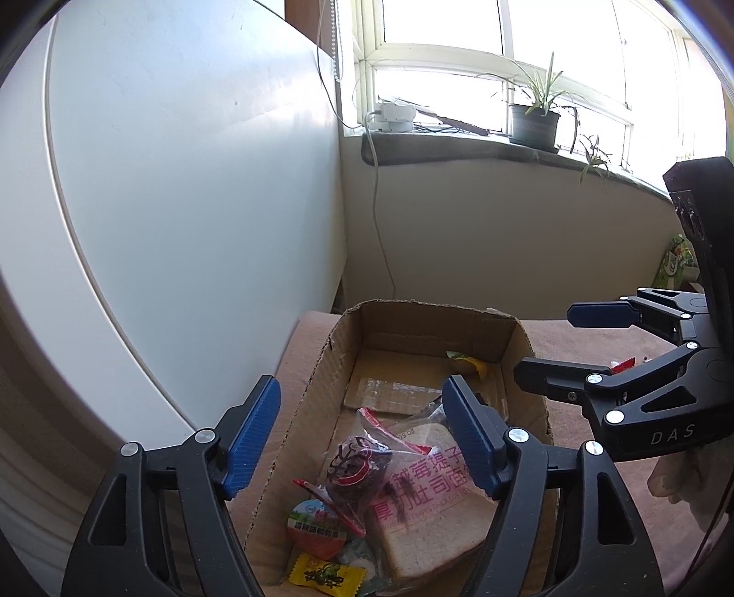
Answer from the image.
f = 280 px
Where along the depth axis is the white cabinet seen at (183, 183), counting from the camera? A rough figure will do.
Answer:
5 inches
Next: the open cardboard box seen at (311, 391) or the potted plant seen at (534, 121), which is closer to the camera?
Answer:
the open cardboard box
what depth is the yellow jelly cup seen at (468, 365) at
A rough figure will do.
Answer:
11 inches
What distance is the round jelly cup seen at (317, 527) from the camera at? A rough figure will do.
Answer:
5 inches
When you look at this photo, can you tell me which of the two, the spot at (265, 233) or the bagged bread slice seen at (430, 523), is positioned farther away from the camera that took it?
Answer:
the spot at (265, 233)
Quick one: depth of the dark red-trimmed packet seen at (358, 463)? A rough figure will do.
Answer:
5 inches
